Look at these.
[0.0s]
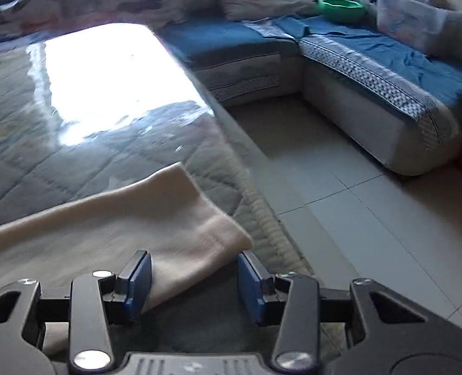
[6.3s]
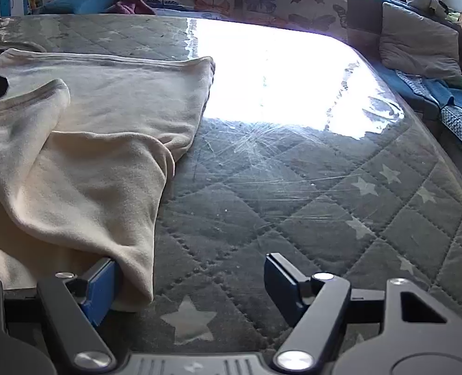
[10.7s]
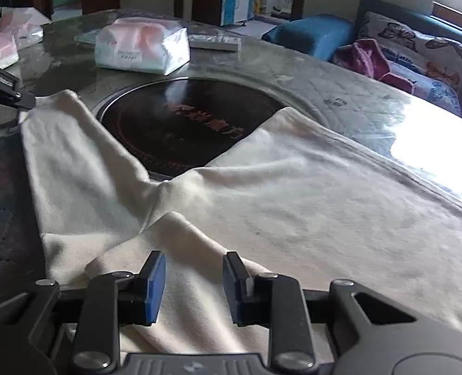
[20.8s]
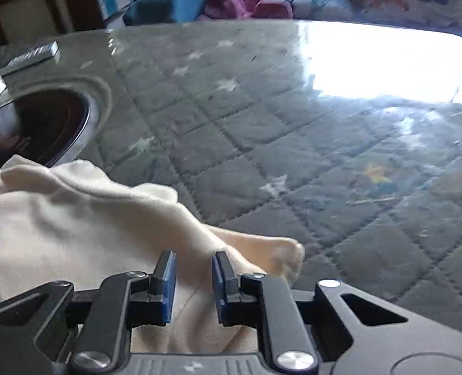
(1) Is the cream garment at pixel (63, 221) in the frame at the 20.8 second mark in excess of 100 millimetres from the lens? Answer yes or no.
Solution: yes
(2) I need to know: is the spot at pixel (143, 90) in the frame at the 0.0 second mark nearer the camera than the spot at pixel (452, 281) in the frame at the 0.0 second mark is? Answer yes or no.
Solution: yes
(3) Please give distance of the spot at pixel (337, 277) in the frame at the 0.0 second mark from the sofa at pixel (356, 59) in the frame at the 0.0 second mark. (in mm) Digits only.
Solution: 1339
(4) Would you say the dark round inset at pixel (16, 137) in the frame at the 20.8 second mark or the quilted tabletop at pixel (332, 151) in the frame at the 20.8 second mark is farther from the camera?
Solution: dark round inset
